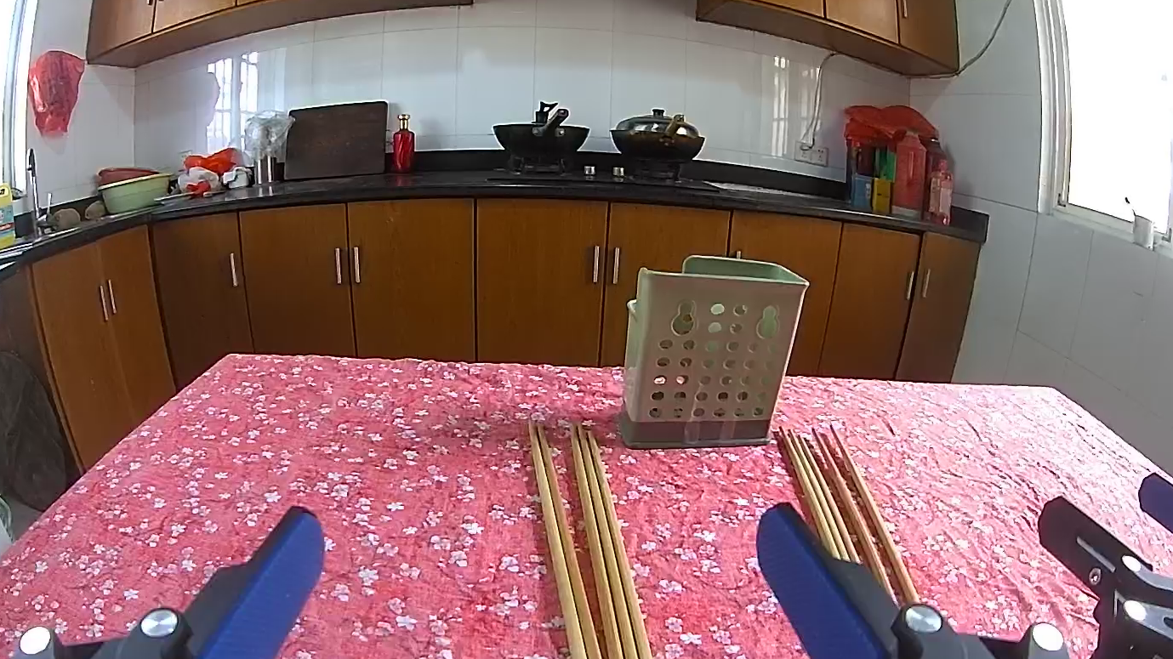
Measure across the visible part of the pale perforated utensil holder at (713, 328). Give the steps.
Real size ~ 15.6 cm
Edge pixels: (706, 445), (721, 257)
Size in pixels = sqrt((721 - 706)**2 + (445 - 257)**2) = 189 px
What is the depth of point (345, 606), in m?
0.24
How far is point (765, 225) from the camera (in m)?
1.47
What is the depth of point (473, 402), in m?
0.47
